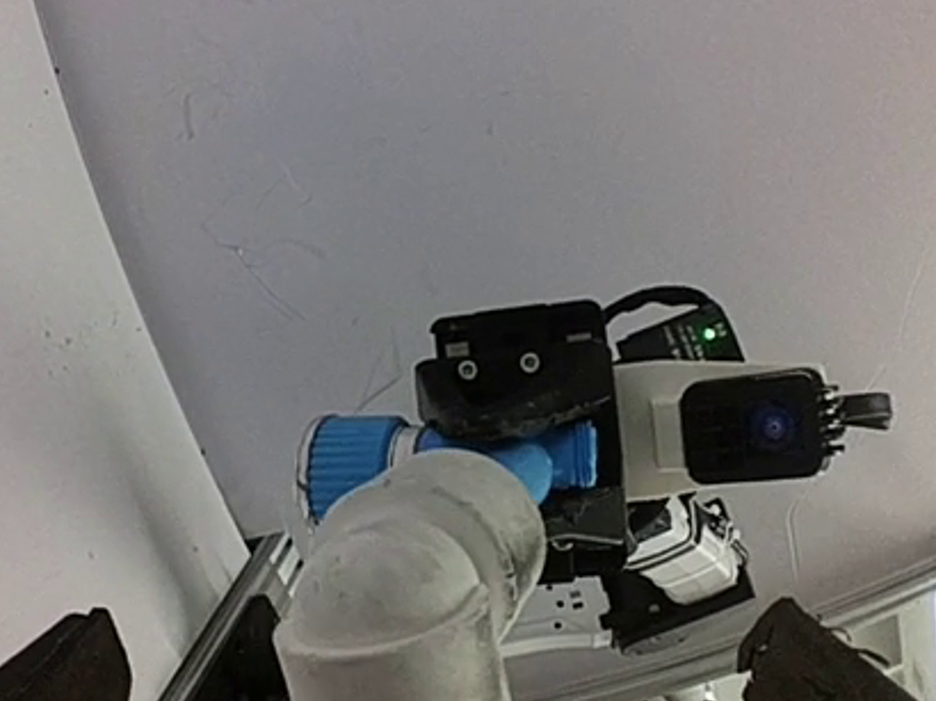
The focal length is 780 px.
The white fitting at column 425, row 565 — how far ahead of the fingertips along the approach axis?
1.9 cm
